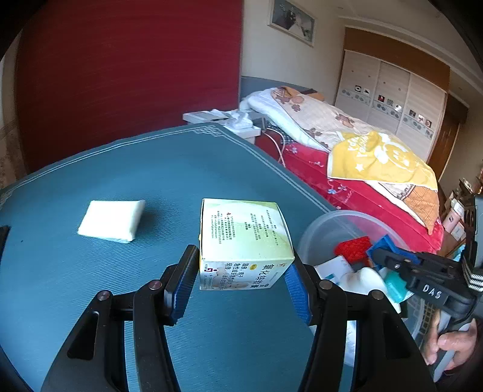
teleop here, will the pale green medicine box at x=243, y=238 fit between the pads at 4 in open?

yes

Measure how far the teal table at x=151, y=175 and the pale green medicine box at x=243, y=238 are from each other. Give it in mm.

about 276 mm

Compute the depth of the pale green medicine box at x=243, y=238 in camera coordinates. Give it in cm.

about 9.6 cm

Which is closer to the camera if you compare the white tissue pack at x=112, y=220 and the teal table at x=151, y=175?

the white tissue pack

